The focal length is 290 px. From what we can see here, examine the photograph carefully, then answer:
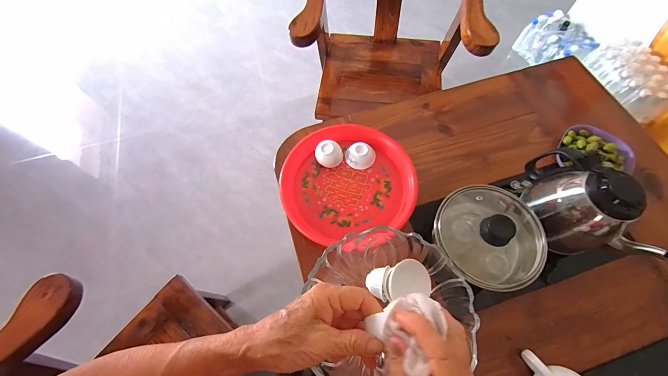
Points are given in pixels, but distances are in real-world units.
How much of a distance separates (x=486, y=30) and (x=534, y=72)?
249 mm

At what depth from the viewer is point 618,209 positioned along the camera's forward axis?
40.2 centimetres

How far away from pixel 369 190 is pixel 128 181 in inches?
54.26

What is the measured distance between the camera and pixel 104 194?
4.609 feet

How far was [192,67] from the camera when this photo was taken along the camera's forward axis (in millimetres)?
1662

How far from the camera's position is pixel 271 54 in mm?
1758

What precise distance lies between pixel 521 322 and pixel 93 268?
153.4 cm

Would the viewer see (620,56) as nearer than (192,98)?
Yes

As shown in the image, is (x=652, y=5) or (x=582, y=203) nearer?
(x=582, y=203)

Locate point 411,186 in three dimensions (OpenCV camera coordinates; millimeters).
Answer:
(148, -4, 549)

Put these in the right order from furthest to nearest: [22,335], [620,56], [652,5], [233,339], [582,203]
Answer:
[652,5]
[620,56]
[22,335]
[582,203]
[233,339]

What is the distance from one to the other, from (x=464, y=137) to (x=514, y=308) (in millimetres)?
337

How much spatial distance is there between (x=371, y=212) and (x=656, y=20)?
5.808ft

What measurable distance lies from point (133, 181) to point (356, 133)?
1.31m

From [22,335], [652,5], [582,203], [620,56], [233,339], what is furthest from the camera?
[652,5]

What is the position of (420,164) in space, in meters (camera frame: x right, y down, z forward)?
(0.178, -0.049, 0.594)

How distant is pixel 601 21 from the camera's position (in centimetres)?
145.1

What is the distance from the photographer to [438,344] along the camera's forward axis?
216mm

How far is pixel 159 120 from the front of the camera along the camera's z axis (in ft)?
5.10

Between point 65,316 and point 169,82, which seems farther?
point 169,82

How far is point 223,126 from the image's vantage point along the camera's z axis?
1.55m

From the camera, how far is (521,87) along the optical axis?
0.68 m

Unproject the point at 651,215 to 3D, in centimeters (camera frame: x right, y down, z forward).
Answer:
(61.8, 5.3, 56.3)
